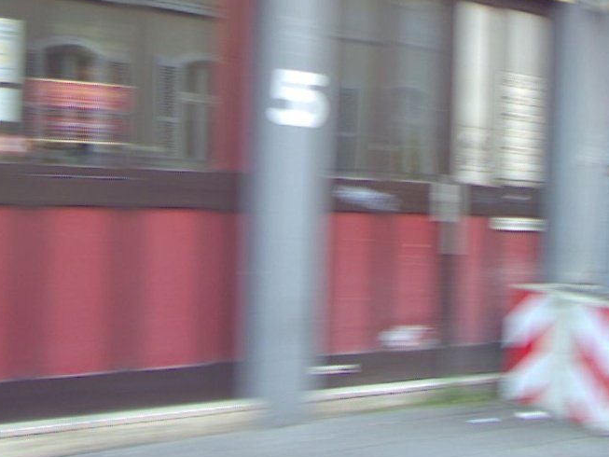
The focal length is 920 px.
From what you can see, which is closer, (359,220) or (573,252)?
(359,220)

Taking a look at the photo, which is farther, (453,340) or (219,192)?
(453,340)

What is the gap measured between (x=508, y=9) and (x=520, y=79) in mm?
470

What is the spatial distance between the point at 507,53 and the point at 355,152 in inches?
90.2

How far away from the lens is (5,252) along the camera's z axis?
4.43 metres

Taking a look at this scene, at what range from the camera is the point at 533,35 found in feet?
21.5

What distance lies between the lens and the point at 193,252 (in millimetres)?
5081

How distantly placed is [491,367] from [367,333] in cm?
101

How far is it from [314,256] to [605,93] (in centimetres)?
265

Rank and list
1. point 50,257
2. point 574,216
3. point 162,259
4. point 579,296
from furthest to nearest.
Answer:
point 574,216 > point 579,296 > point 162,259 > point 50,257

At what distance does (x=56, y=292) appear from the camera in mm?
4624

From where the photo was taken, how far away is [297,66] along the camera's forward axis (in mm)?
5149

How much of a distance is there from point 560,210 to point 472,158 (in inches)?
32.2

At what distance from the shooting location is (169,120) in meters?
5.86

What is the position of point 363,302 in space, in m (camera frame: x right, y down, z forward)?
(0.36, 0.44, 5.78)

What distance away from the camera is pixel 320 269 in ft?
18.3

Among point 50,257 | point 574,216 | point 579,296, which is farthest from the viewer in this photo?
point 574,216

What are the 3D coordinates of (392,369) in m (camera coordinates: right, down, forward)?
(0.56, 0.87, 6.00)

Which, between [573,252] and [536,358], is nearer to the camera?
[536,358]

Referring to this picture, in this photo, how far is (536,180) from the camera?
639 cm

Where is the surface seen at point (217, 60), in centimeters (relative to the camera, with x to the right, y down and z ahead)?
(-49, -89, 506)

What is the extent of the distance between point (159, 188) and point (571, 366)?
2.74 metres

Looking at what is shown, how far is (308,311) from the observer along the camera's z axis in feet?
18.1
